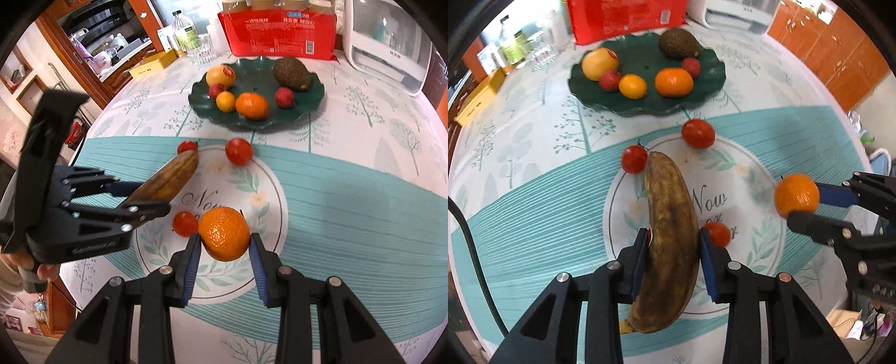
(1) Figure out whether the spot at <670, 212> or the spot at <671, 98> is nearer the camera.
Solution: The spot at <670, 212>, it seems.
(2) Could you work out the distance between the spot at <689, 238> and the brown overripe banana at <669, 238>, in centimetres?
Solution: Straight line: 1.3 centimetres.
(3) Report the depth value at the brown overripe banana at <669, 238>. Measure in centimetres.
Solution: 9.8 centimetres, roughly.
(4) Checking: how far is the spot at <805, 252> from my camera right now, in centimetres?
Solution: I'd estimate 16.3 centimetres.
